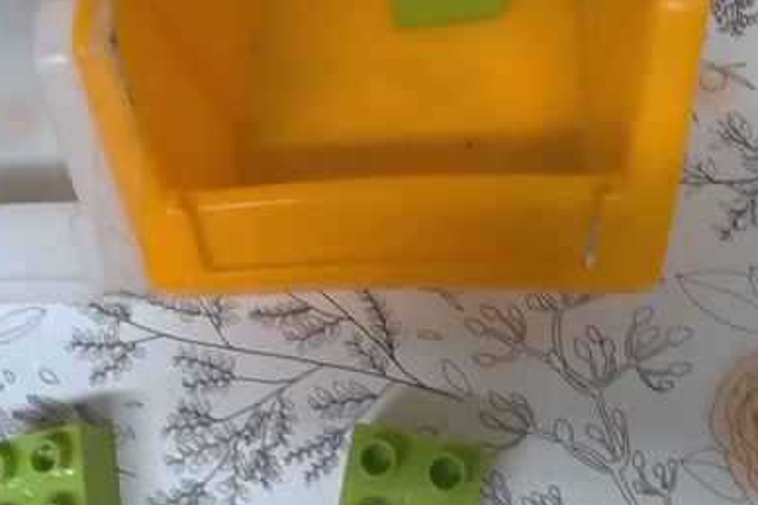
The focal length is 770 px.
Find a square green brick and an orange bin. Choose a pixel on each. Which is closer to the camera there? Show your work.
Square green brick: pixel (42, 482), depth ≈ 19.7 cm
Orange bin: pixel (298, 141), depth ≈ 22.3 cm
Compare the depths: 19.7 < 22.3
Closer to the camera: square green brick
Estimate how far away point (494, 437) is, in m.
0.20
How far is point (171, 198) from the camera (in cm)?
17.5
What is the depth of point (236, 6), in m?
0.22
